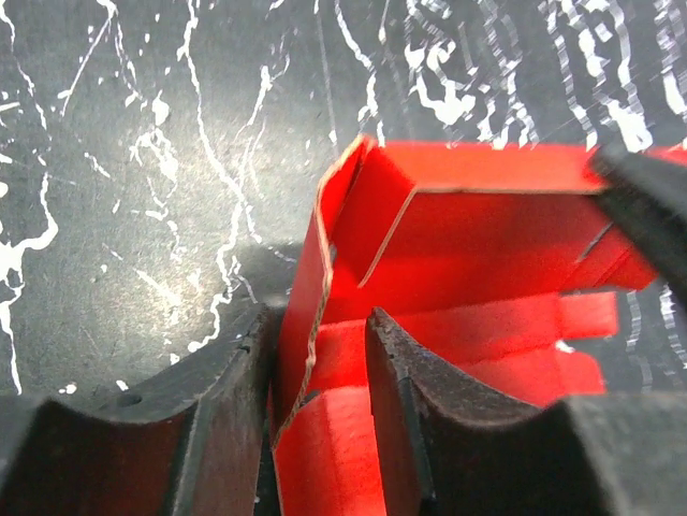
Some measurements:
Depth reading at the point at (81,323)?
Answer:
About 0.144 meters
Determine the distance from the point at (81,323) to the point at (412,101).
Answer:
About 0.167 meters
how far is it the point at (198,138) to the point at (536,482)
Answer:
About 0.163 meters
Distance from camera: which is greater, the point at (111,163) or the point at (9,381)?
Answer:
The point at (111,163)
